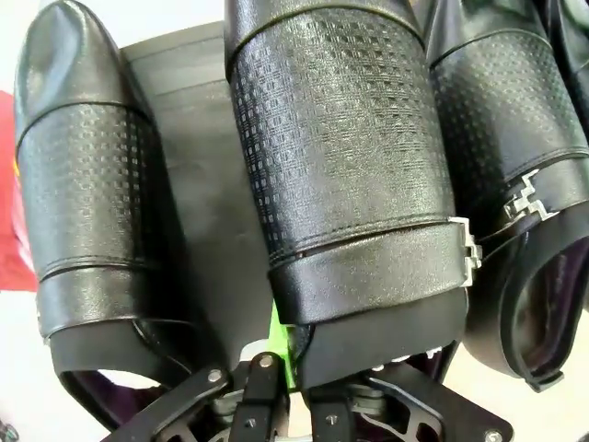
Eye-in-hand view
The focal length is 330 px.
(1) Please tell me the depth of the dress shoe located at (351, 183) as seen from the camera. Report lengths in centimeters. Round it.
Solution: about 9 centimeters
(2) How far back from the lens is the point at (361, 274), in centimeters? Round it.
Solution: about 9 centimeters
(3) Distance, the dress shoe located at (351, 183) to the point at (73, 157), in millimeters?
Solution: about 116 millimeters
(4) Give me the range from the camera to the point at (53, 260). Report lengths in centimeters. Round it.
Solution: about 11 centimeters
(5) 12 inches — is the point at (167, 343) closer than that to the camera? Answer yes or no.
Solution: yes
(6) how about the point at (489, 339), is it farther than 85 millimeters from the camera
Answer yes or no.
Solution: yes
